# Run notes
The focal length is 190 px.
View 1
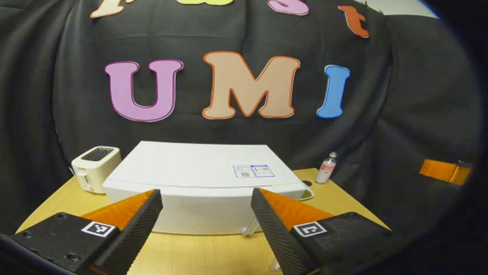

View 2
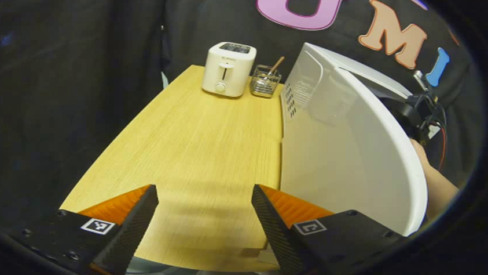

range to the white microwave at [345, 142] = 19.5 cm
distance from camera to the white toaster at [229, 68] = 43.9 cm
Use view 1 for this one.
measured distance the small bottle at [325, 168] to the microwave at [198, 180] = 57.5 cm
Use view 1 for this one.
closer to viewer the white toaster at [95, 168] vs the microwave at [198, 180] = the microwave
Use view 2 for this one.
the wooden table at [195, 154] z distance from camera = 34.1 cm
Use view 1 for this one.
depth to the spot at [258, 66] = 63.7 cm
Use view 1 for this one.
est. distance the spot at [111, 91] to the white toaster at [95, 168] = 34.1 cm
